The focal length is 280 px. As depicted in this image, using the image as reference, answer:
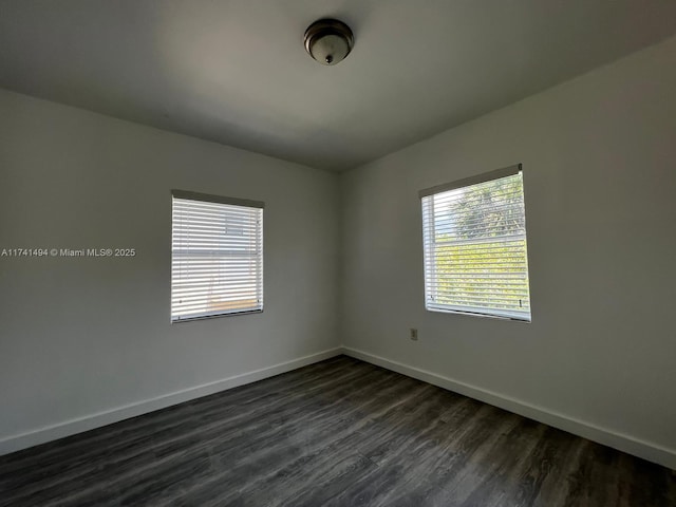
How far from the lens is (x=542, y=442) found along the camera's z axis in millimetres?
1936

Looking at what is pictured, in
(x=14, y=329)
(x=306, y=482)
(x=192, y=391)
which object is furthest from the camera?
(x=192, y=391)

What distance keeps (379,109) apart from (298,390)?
275cm

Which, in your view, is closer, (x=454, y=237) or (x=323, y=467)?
(x=323, y=467)

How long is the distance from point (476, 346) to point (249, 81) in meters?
2.86

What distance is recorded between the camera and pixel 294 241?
352 centimetres

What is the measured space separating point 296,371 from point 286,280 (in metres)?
1.09

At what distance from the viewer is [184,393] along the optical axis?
263cm

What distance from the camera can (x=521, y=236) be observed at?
231 centimetres

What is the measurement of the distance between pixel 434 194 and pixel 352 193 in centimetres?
125

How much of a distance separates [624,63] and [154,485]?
12.9 ft

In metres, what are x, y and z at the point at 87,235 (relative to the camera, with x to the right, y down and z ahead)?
(-2.01, -0.15, 2.25)

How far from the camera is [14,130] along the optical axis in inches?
80.0

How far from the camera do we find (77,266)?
7.25 ft

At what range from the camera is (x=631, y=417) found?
1.80 meters

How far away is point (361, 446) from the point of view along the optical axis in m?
1.94

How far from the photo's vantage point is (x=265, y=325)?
322 centimetres

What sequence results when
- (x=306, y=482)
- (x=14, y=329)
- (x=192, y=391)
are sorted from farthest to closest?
(x=192, y=391) > (x=14, y=329) > (x=306, y=482)

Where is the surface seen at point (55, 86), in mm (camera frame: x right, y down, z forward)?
(-1997, -1183, 1982)

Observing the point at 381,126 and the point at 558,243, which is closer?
the point at 558,243

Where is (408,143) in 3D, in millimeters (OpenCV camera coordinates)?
(768, -1207, 3068)

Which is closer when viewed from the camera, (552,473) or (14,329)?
(552,473)

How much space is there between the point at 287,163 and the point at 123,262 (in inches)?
80.0
